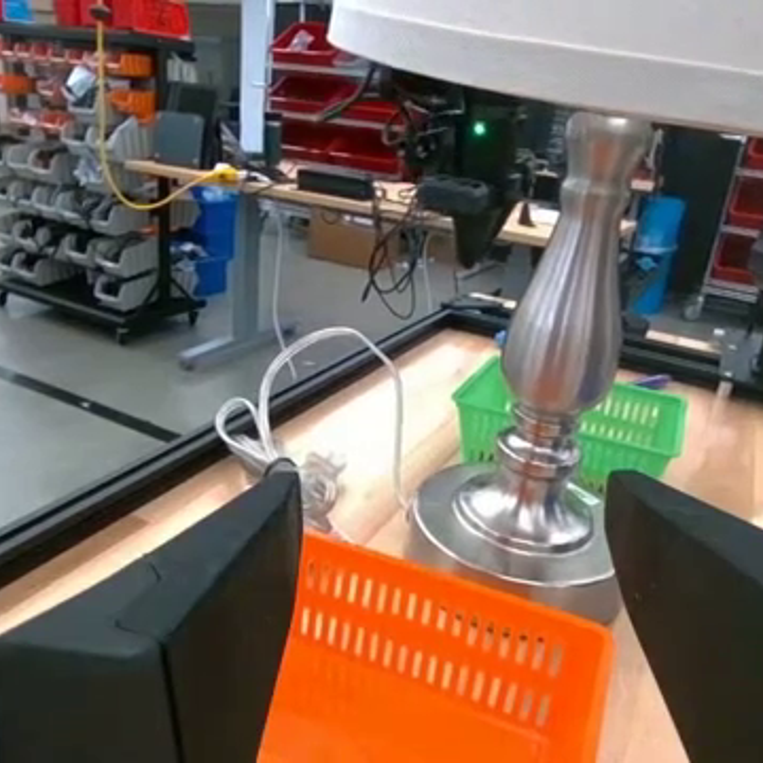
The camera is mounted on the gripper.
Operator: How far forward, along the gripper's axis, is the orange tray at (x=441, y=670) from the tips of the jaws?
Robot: Around 0.140 metres
